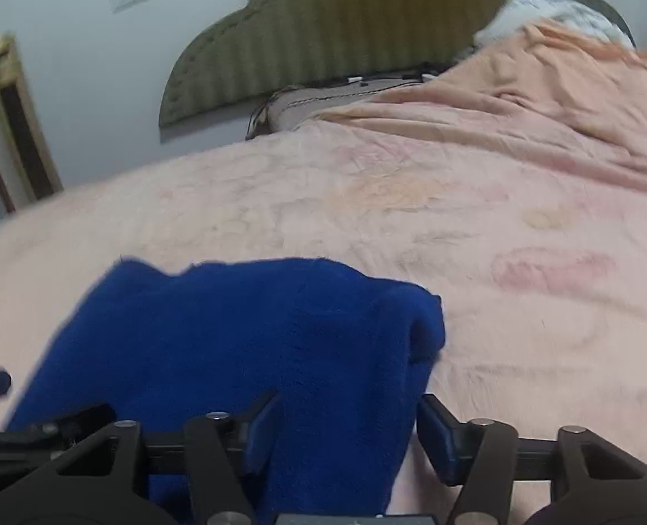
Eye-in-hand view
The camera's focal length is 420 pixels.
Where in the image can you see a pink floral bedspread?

x=585, y=291

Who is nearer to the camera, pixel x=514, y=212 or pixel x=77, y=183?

pixel x=514, y=212

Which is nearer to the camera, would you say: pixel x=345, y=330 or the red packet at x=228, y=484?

Red packet not found

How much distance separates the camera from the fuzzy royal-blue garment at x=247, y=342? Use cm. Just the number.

18.6

